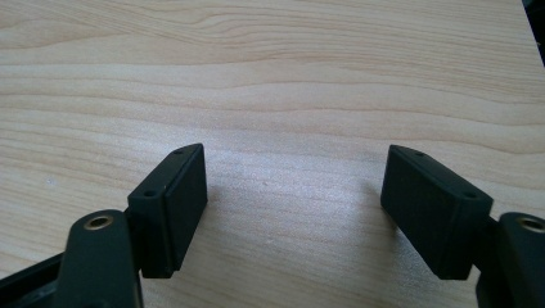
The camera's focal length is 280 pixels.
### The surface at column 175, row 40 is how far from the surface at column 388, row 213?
5.2 inches.

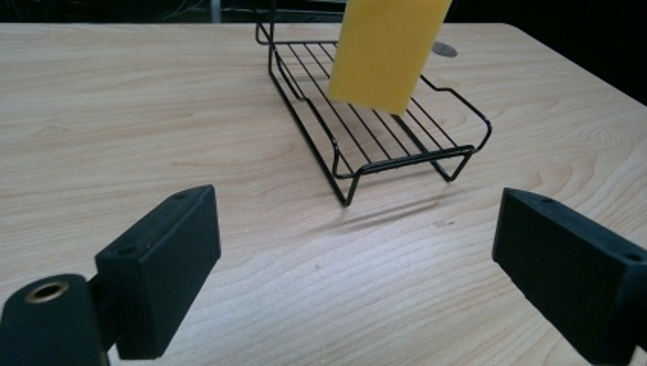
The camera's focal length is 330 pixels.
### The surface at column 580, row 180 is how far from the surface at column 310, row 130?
11.0 inches.

